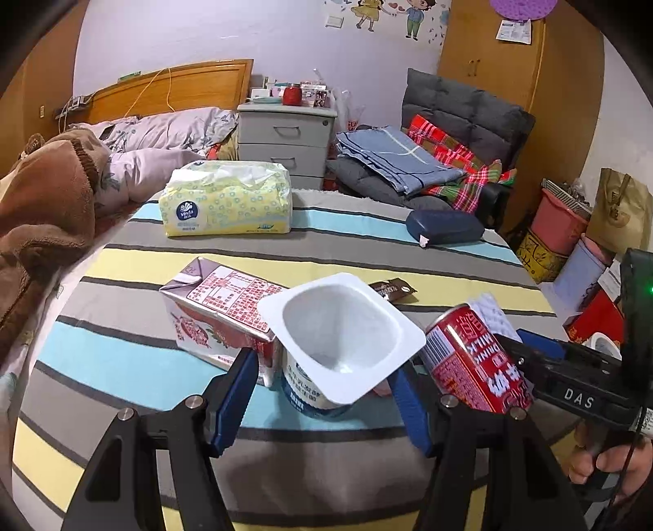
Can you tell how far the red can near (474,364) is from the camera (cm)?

~12.1 centimeters

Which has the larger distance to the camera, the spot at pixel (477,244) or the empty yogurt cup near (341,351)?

The spot at pixel (477,244)

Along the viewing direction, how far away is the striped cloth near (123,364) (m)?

~0.122 meters

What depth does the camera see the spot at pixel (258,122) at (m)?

~0.804 meters

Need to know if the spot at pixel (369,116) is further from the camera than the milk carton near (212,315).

Yes

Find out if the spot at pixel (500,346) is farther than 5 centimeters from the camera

Yes

